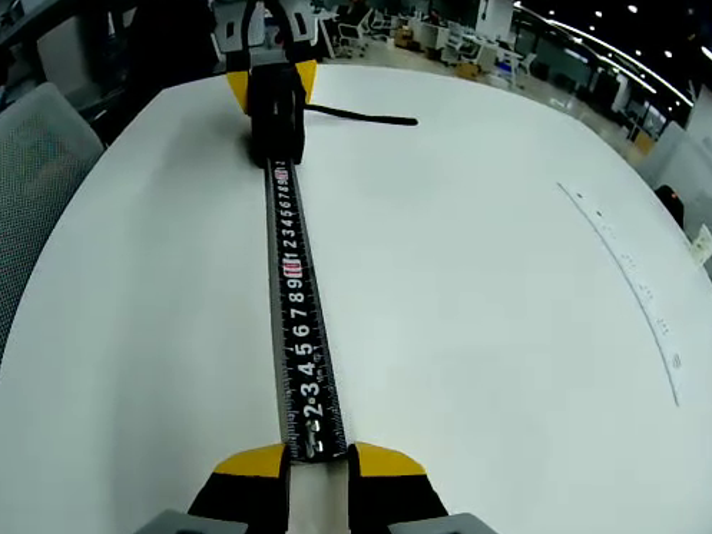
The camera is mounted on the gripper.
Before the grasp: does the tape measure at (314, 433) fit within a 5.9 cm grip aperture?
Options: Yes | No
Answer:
Yes
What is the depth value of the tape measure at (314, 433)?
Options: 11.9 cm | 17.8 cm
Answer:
11.9 cm
